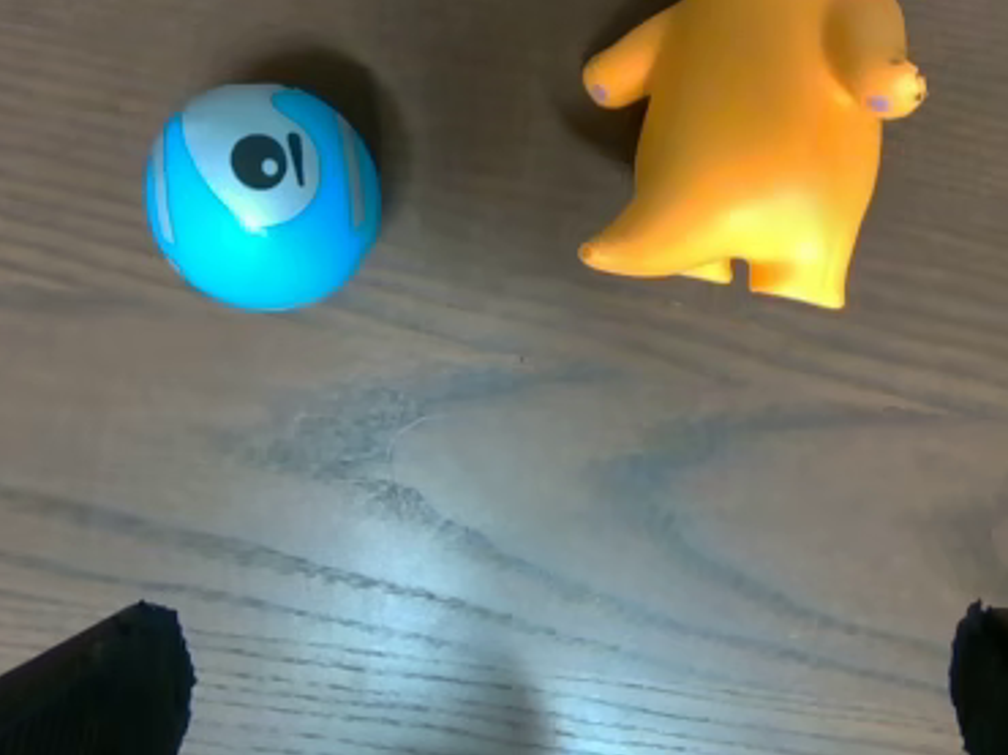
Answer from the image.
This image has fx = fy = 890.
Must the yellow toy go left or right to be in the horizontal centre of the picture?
Left.
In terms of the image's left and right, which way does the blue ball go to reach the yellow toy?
Right.
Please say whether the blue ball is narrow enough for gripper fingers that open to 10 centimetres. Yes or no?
Yes.
